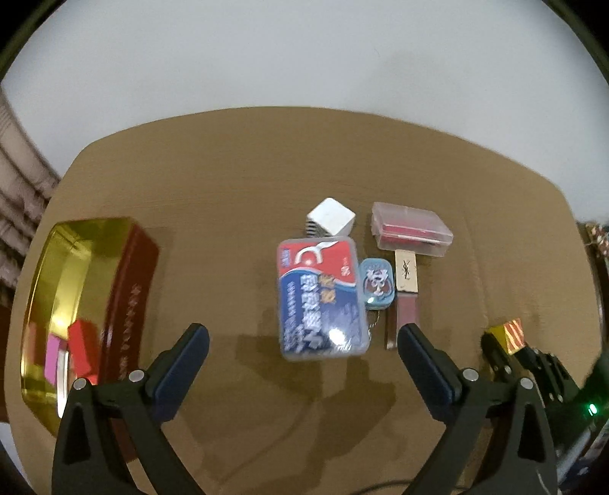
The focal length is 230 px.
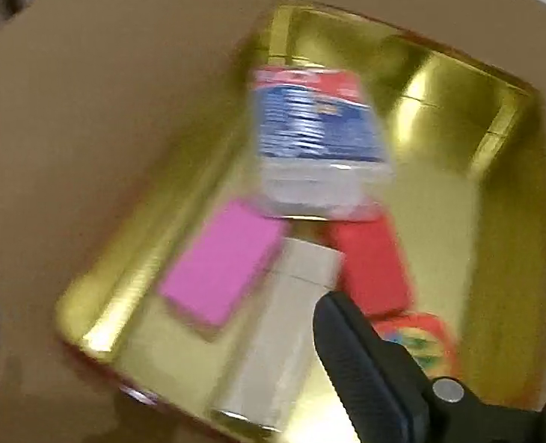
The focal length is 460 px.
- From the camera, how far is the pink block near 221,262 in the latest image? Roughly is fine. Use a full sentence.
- The pink block near 221,262 in the latest image has a depth from the camera of 19 cm.
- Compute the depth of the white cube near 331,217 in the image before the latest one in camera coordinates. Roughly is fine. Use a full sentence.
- The white cube near 331,217 in the image before the latest one appears at a camera distance of 18 cm.
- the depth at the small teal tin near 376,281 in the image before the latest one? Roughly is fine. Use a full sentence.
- The small teal tin near 376,281 in the image before the latest one sits 17 cm from the camera.
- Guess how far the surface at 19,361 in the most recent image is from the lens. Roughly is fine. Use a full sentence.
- From the look of it, the surface at 19,361 in the most recent image is 18 cm from the camera.
